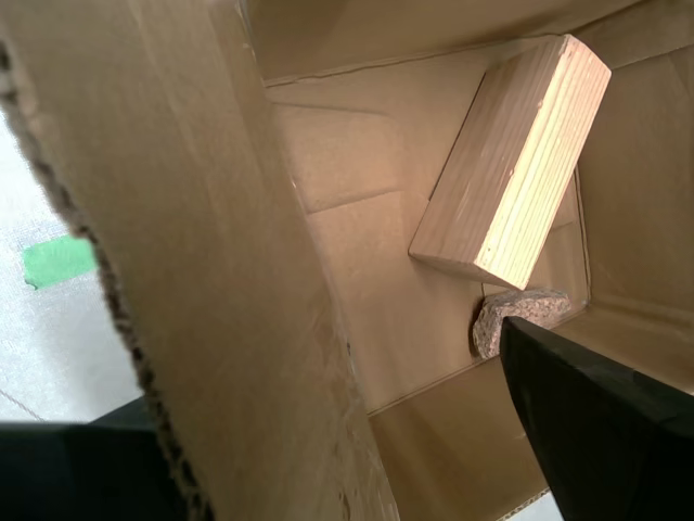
Q: the depth at the spot at (620,351) (m)? A rough figure will do. Leave out the unit.
A: 0.28
Q: How far does the spot at (406,58) lie from the point of view of this shot (m)? A rough figure will do. Leave out the unit.
A: 0.24
Q: What's the camera depth reading for the spot at (615,48) (m)? A rough figure will do. Leave out the unit.
A: 0.27
Q: what is distance between the spot at (620,351) and the spot at (462,42)
I need it in m. A rough figure will do. Leave out the unit.
A: 0.22
Q: The spot at (654,190) and the spot at (585,313): distance (m)? A rough figure will do. Leave out the unit.
A: 0.11
Q: Looking at this photo, what's the depth of the spot at (654,190) (m)? A rough figure will do. Leave out the unit.
A: 0.28
